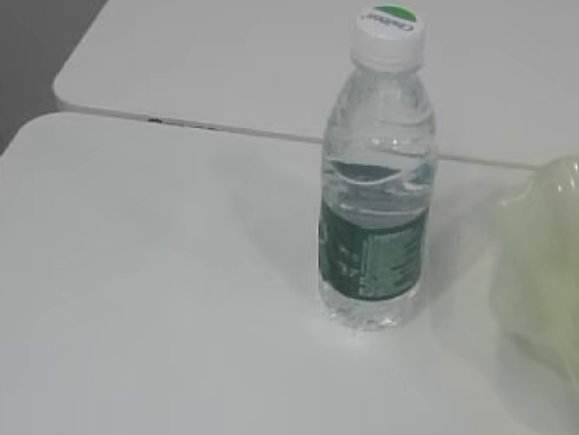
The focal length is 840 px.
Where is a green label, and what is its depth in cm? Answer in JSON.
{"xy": [372, 265], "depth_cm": 42.8}
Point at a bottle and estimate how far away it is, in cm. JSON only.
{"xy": [378, 162], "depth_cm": 39.2}
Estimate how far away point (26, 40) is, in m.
1.26
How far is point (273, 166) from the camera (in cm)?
56.7
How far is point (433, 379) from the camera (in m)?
0.45
